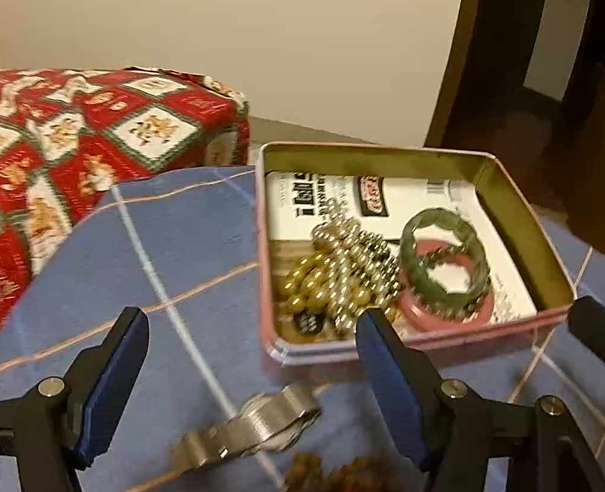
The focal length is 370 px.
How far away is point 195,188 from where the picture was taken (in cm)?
27.6

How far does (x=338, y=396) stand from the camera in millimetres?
187

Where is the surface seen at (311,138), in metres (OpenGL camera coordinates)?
(0.042, 0.421, -1.410)

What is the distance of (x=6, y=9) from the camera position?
42.47 inches

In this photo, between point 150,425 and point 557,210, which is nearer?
point 150,425

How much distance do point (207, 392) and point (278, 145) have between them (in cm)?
16.4

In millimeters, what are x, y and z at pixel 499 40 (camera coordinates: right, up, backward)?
(1570, 1495, -2203)

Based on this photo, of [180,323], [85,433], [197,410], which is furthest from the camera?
[180,323]

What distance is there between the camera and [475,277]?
227 mm

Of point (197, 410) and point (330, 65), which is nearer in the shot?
point (197, 410)

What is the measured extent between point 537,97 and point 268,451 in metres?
3.271

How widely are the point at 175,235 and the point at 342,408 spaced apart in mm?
153

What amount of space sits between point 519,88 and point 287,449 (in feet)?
10.502

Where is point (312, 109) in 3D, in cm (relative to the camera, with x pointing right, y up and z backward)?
(4.8, 51.2, -132.6)

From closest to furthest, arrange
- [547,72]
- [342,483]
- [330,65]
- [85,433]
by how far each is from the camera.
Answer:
1. [85,433]
2. [342,483]
3. [330,65]
4. [547,72]

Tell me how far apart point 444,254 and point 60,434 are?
243mm

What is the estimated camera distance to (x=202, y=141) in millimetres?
378

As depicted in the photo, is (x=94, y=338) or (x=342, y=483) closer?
(x=342, y=483)

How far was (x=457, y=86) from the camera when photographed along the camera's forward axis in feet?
3.774

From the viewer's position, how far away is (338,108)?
1304 millimetres

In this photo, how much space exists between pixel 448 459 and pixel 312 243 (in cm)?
18.4

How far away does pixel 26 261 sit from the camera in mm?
209

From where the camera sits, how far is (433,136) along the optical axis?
1.311 meters
